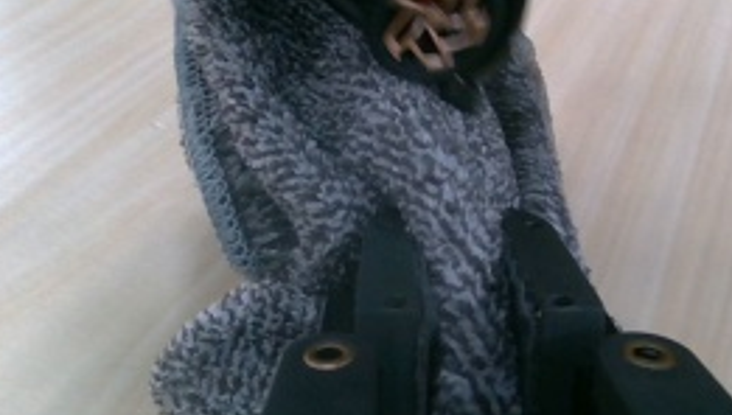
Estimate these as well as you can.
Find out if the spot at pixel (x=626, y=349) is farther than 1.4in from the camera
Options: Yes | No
Yes

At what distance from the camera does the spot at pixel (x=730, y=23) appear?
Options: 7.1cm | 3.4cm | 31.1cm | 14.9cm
31.1cm

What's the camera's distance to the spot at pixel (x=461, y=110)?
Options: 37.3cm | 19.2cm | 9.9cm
9.9cm

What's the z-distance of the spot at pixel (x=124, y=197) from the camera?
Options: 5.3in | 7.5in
7.5in

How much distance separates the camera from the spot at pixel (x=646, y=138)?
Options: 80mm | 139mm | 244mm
244mm

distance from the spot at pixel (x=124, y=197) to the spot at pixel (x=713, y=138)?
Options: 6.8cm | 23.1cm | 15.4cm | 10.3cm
23.1cm

